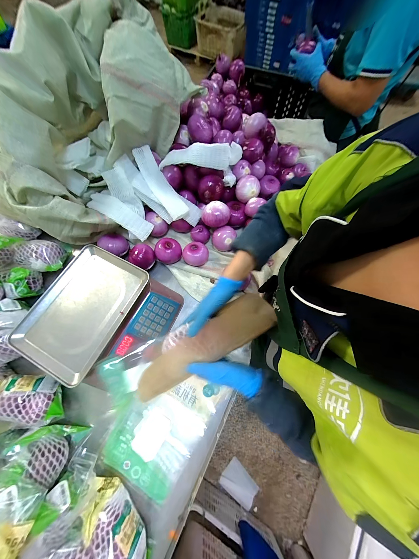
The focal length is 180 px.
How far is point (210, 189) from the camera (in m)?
0.589
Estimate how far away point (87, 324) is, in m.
0.477
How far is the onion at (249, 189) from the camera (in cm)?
62.0
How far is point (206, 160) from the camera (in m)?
0.534
